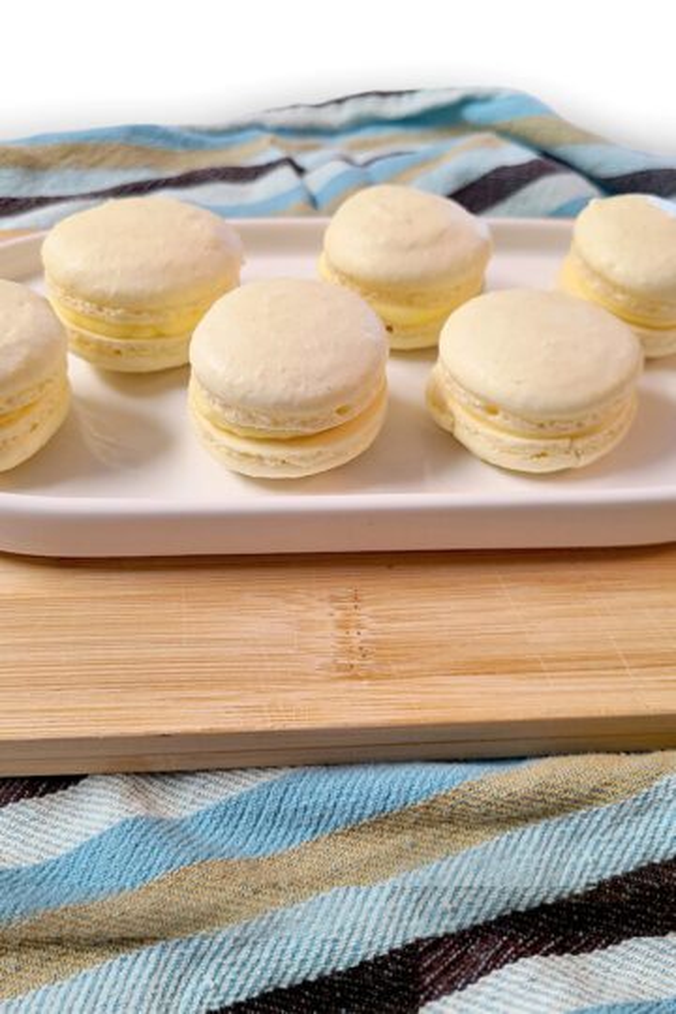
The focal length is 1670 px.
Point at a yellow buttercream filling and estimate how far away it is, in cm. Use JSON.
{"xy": [132, 327], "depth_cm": 39.2}
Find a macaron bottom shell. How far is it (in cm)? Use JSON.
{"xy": [528, 444], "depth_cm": 37.2}
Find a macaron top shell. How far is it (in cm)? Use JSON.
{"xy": [143, 254], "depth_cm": 39.0}
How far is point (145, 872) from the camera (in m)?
0.331
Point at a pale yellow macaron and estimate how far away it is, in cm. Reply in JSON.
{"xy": [536, 380], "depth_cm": 36.7}
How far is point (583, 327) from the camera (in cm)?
37.9
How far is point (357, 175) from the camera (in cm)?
51.1
